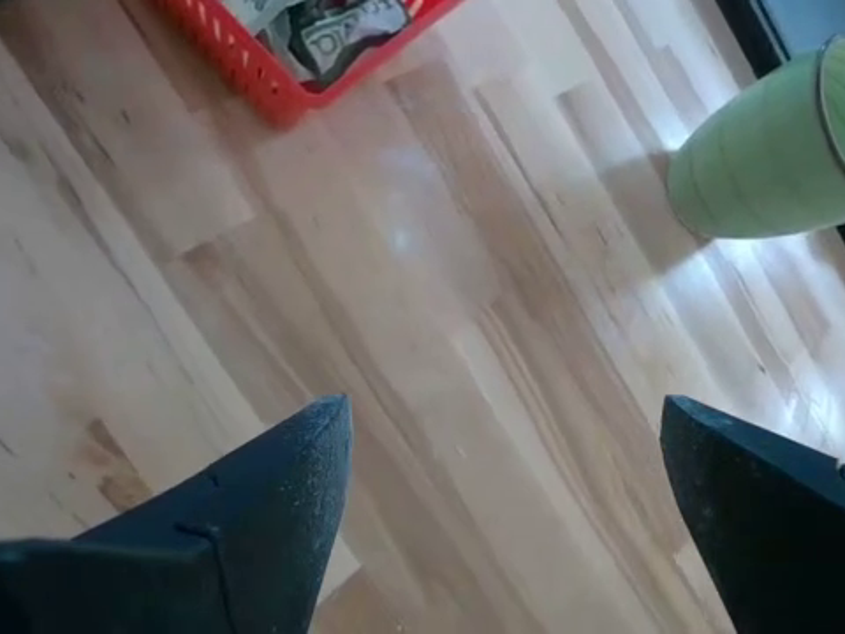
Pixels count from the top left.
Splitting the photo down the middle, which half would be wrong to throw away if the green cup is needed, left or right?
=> right
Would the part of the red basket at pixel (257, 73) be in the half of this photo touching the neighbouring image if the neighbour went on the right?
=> no
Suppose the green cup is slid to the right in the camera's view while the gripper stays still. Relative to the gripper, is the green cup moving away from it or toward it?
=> away from it
